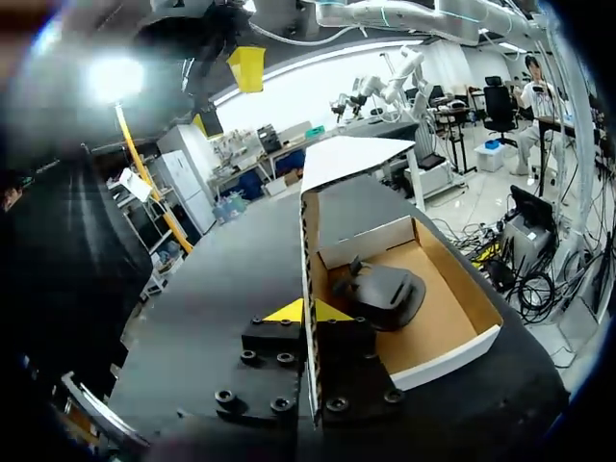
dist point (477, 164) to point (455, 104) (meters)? 0.779 meters.
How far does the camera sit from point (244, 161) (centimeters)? 429.1 centimeters.
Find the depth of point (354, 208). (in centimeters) 41.5 centimeters.
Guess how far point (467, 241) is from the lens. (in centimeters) 106.1 centimeters.
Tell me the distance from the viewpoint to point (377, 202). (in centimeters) 39.7 centimeters.
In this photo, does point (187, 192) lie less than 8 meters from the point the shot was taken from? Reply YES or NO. YES.
